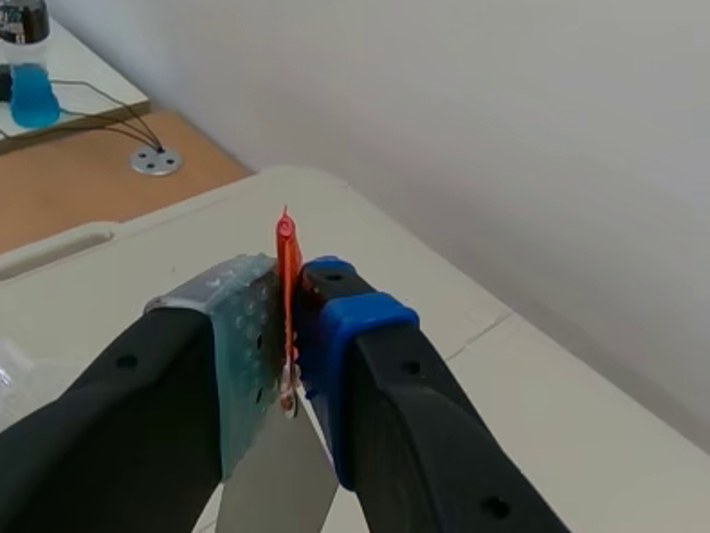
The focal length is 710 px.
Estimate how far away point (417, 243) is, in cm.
64.3
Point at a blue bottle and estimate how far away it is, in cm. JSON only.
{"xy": [17, 6], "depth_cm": 92.6}
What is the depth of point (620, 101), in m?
0.601
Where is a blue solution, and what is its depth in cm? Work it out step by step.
Pixel: (33, 99)
Opposite edges: (35, 65), (35, 126)
Span in the image = 126 - 65 = 61 px
Physical span: about 8.9 cm
Distance = focal length * physical span / span in the image = 710 * 8.9 / 61 = 103.6 cm
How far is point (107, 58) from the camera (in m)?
1.249
